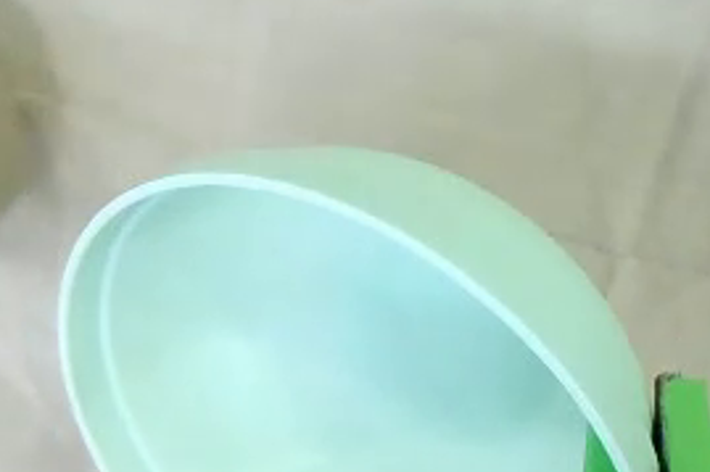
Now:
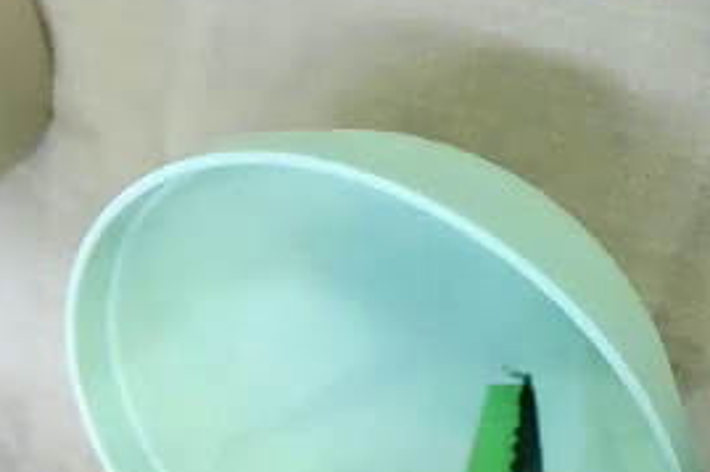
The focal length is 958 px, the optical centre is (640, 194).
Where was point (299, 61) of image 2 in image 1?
[342, 51]
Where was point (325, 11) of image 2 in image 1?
[364, 8]
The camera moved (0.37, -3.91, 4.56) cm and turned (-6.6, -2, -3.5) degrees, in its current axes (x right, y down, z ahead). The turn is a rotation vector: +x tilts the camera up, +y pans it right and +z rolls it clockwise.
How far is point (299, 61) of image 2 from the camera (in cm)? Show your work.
Match in image 1: (342, 51)
Lens distortion: too large to triangulate
Depth: about 17.4 cm
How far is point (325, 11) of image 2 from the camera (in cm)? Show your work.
Match in image 1: (364, 8)
Lens distortion: too large to triangulate
Depth: about 16.8 cm
